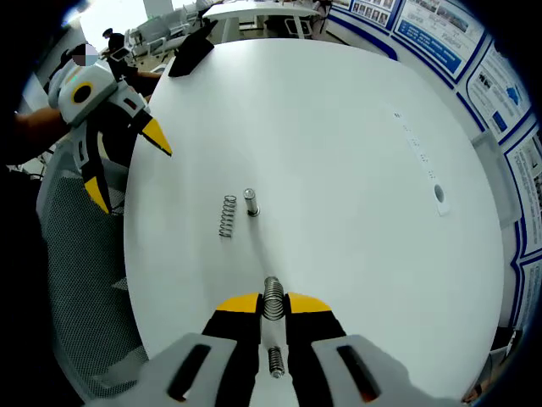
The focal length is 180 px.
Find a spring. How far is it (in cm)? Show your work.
Position in the image: (230, 201)
Opposite edges: (224, 237), (230, 195)
Size in pixels = √((230 − 224)² + (237 − 195)²) = 42 px
Actual size ≈ 5.6 cm
Depth = focal length × actual size / size in pixels = 180 × 5.6 / 42 = 24.0 cm
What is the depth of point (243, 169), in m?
0.246
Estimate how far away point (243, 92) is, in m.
0.302
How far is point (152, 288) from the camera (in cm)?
18.7
